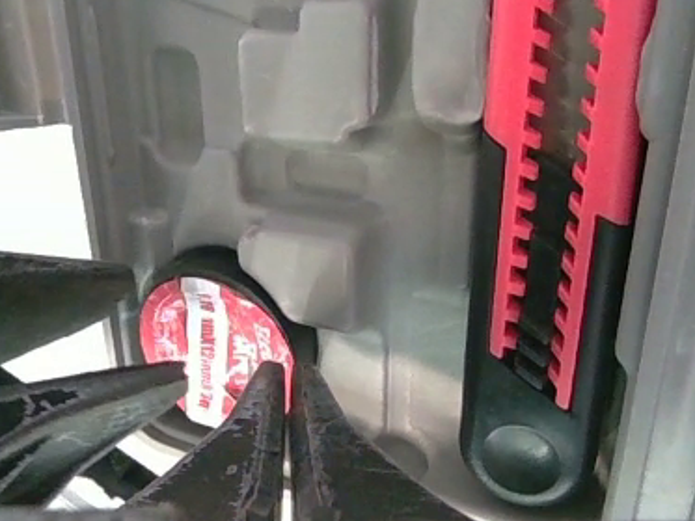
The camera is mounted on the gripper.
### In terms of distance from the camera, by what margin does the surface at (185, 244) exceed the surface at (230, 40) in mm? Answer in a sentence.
I'd say 25 mm.

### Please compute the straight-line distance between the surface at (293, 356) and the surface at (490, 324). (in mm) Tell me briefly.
Roughly 47 mm in a straight line.

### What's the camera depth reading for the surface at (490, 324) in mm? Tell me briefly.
About 132 mm.

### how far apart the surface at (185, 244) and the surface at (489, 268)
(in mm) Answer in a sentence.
It comes to 77 mm.

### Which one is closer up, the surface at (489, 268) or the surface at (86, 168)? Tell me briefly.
The surface at (489, 268), by the look of it.

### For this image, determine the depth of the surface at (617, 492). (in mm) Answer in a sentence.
That's 129 mm.

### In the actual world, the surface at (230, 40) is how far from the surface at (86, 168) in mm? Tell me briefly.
Around 45 mm, point to point.

